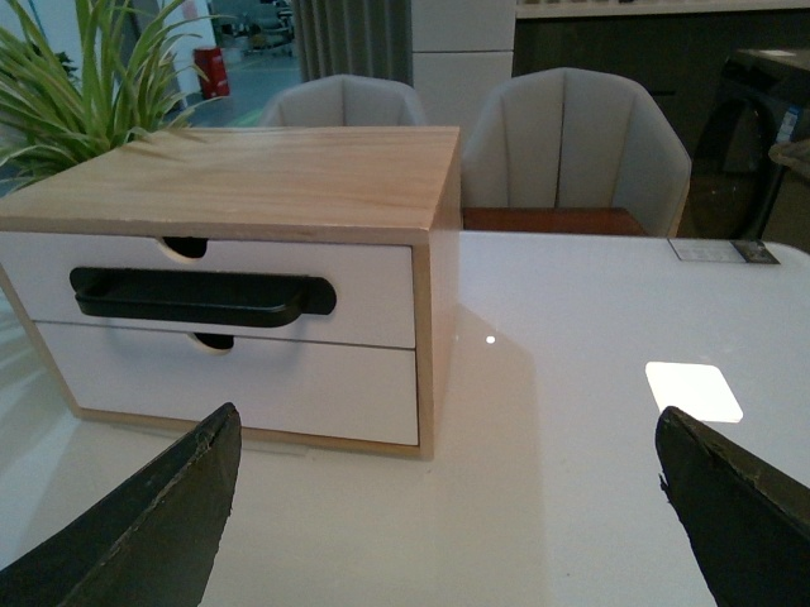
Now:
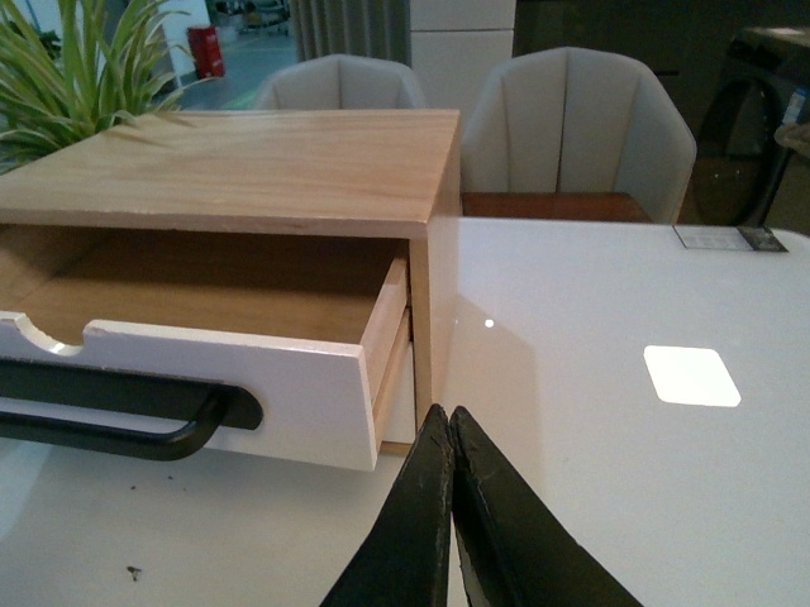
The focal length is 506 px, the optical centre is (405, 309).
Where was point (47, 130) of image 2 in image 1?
[64, 146]
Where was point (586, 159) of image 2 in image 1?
[584, 176]
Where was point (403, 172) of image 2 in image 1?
[406, 184]
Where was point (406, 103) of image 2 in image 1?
[408, 120]
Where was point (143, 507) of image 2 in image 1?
hidden
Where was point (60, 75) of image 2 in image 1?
[78, 94]
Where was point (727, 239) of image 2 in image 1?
[720, 252]
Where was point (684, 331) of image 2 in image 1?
[679, 340]
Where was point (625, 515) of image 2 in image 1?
[622, 515]
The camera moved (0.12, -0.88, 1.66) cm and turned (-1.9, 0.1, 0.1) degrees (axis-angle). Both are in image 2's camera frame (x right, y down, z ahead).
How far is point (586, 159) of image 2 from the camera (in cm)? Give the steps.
Same point in image 1: (584, 176)
Lens distortion: small
Without the rotation = (584, 176) rotated by (1.9, -0.1, -0.1) degrees = (584, 158)
Disparity in x = 584 − 586 = -2 px, too small to triangulate
Estimated depth ≈ 111.9 cm
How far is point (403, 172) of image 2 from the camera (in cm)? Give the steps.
Same point in image 1: (406, 184)
Lens distortion: small
Without the rotation = (406, 184) rotated by (1.9, -0.1, -0.1) degrees = (405, 166)
Disparity in y = 166 − 172 = -6 px, too small to triangulate
Estimated depth ≈ 35.5 cm
